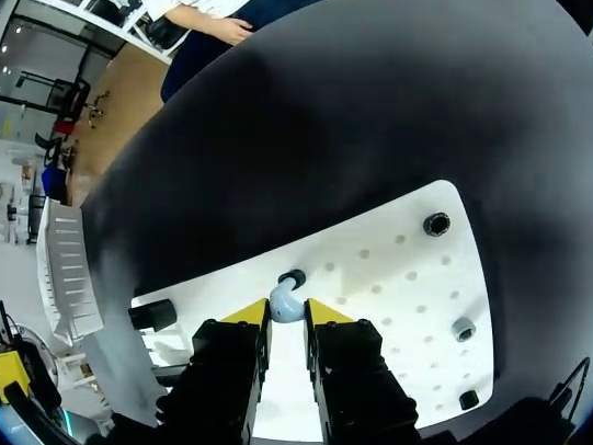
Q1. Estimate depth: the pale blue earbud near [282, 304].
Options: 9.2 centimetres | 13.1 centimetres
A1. 9.2 centimetres

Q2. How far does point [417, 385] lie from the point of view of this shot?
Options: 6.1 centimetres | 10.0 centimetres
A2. 10.0 centimetres

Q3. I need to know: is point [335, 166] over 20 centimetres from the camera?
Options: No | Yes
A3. No

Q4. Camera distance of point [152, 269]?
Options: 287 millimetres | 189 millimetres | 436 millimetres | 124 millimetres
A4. 189 millimetres

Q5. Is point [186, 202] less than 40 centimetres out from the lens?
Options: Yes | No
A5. Yes

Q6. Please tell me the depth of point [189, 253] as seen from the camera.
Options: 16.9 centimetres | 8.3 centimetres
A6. 16.9 centimetres

